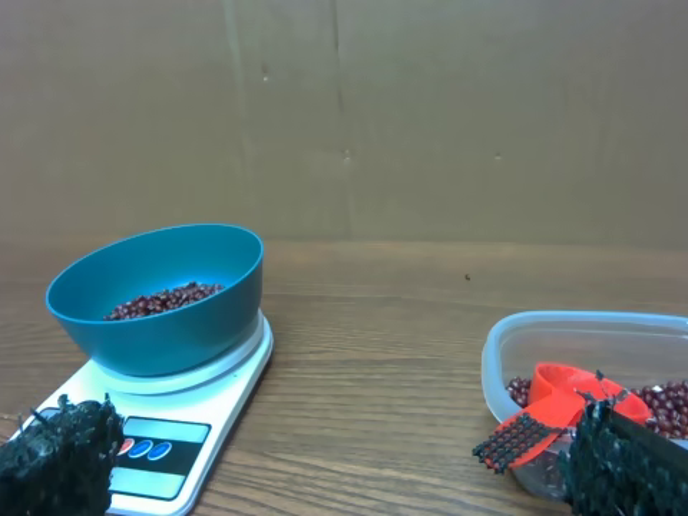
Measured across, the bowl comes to 5.6 inches.
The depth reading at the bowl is 16.7 inches.
